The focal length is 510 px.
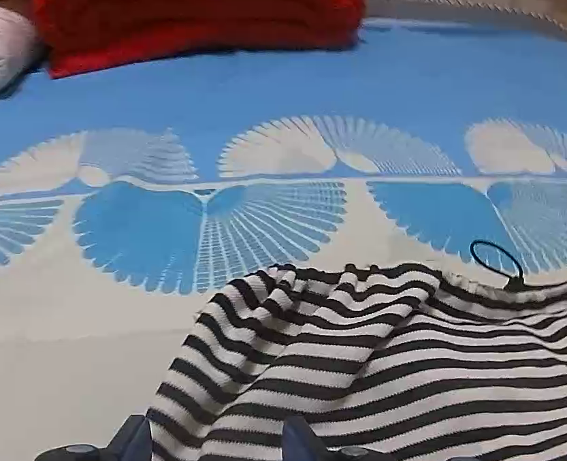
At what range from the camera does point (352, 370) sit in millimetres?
275

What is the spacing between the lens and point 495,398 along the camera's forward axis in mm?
264

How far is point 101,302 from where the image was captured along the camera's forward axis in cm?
38.5

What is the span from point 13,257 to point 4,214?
0.278 feet

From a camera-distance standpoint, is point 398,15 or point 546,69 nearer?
point 546,69

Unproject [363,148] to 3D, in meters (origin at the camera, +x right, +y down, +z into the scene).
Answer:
(0.097, -0.101, 0.610)

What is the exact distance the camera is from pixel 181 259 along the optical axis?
43.1 centimetres

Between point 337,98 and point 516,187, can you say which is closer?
point 516,187

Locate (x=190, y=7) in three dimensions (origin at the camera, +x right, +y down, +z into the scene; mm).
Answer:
(-147, -389, 809)

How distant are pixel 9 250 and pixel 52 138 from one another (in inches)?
9.67

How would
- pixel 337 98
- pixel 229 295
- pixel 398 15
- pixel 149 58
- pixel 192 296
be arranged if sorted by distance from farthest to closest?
pixel 398 15, pixel 149 58, pixel 337 98, pixel 192 296, pixel 229 295

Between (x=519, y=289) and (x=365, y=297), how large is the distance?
146 mm

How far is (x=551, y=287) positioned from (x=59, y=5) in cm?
81.1

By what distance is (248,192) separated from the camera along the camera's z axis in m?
0.521

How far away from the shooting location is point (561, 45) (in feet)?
3.741

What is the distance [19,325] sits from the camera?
1.188 feet

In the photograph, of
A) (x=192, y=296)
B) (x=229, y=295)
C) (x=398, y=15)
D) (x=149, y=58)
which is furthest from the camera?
(x=398, y=15)

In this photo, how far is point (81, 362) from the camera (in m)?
0.336

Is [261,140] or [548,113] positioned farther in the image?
[548,113]

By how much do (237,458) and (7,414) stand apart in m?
0.171

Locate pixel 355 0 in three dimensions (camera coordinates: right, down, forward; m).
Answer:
(0.143, -0.434, 0.881)

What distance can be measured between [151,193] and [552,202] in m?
0.454

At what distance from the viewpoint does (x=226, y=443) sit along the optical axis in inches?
10.03
